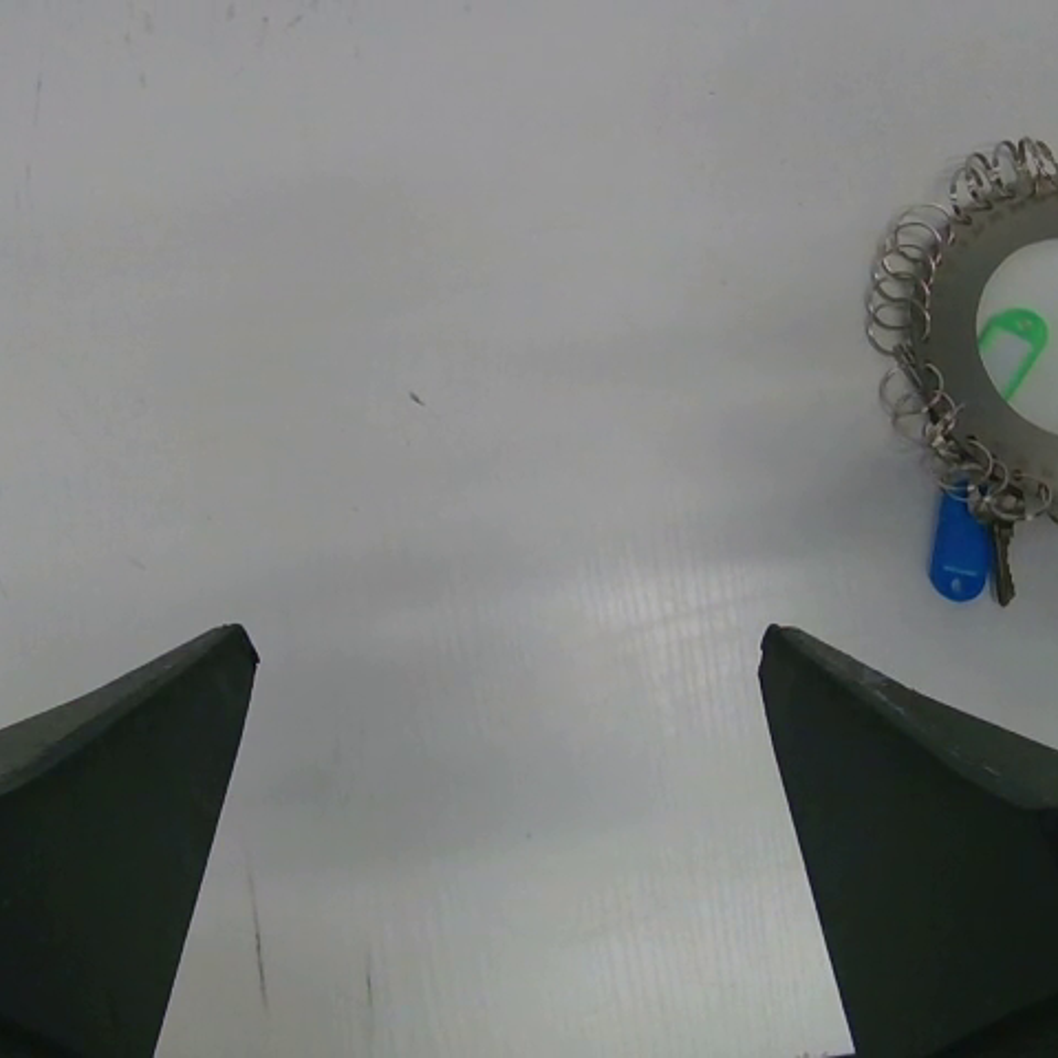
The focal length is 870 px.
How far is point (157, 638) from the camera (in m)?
0.336
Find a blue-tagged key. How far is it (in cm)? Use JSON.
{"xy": [959, 563], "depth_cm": 32.8}
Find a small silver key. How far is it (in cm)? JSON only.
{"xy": [1003, 585], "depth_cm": 33.0}
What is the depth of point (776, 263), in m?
0.350
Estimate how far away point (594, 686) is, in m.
0.333
